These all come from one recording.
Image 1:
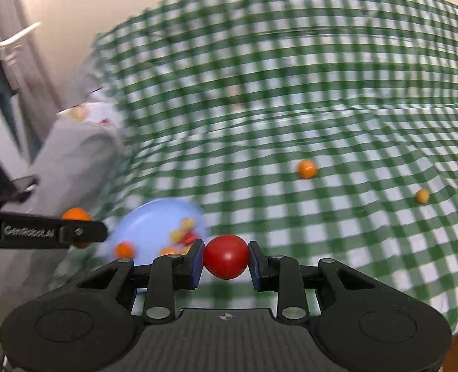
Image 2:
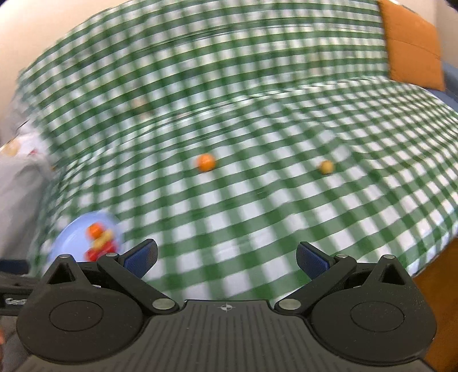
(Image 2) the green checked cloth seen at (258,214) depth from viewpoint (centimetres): 35
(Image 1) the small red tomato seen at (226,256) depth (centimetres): 12
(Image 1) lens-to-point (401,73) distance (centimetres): 50
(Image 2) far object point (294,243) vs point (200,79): point (200,79)
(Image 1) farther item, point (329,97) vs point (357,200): point (329,97)
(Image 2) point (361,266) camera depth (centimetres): 8
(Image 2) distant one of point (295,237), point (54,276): point (295,237)
